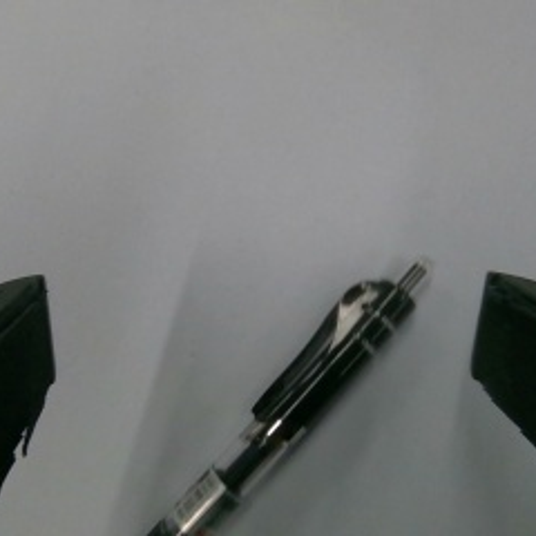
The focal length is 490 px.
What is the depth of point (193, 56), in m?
0.165
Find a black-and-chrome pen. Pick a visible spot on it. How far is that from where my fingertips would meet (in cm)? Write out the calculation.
Where the fingertips would meet: pixel (253, 300), depth ≈ 11.4 cm
Black-and-chrome pen: pixel (374, 307), depth ≈ 12.7 cm
Forward = object depth − fingertip depth = 12.7 − 11.4 = 1.3 cm
Right of the fingertips ≈ 3.3 cm
Down from the fingertips ≈ 0.3 cm
Total distance = √(forward² + right² + down²) = √(1.3² + 3.3² + 0.3²) = 3.6 cm
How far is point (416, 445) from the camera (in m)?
0.125
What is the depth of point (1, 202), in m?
0.167
